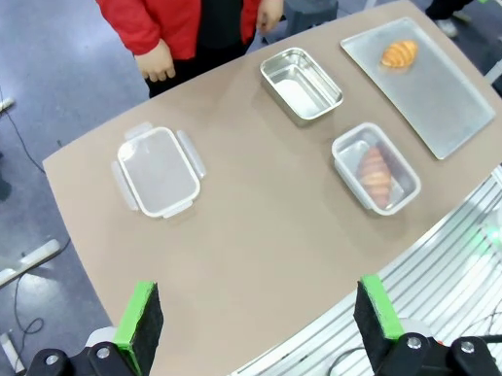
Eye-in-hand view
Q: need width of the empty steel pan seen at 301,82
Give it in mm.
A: Around 181 millimeters
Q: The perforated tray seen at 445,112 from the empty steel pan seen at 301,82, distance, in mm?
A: Around 401 millimeters
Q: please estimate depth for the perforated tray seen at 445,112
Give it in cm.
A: Around 84.3 centimeters
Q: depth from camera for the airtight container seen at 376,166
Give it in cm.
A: Around 72.7 centimeters
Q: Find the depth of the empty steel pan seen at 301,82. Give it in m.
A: Around 0.828 meters
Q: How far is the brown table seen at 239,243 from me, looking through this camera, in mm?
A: Around 684 millimeters
